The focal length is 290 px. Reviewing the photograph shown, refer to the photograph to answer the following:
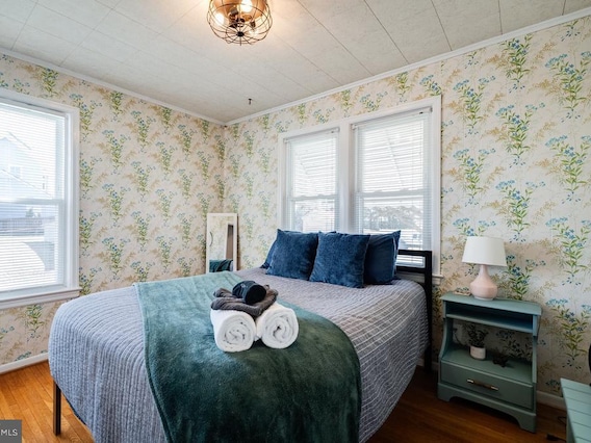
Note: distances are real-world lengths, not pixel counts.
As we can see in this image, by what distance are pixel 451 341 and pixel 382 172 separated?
5.12 feet

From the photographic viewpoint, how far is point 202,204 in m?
3.79

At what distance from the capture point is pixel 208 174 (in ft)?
12.6

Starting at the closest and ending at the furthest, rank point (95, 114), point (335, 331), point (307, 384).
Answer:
1. point (307, 384)
2. point (335, 331)
3. point (95, 114)

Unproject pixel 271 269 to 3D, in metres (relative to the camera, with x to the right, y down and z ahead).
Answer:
(-0.23, 0.45, 2.67)

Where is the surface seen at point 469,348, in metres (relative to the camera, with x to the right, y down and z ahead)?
(1.32, 0.97, 2.27)

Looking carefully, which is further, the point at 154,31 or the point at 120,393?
the point at 154,31

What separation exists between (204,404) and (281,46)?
236cm

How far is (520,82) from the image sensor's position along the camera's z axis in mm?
2185

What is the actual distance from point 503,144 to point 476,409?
1894 millimetres

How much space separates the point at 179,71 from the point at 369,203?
2.18 meters

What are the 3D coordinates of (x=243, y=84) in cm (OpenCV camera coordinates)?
(-52, -137, 288)

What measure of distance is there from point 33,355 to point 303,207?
2.88m

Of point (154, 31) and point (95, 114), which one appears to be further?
point (95, 114)

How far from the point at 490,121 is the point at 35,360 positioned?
4.24 metres

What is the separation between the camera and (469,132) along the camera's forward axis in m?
2.37

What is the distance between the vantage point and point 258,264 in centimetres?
365

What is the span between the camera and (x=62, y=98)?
256 centimetres

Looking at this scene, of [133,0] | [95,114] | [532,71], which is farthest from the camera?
[95,114]

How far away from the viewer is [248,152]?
3799 mm

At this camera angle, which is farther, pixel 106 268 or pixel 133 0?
pixel 106 268

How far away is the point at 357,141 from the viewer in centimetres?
298

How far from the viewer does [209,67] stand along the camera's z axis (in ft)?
8.35
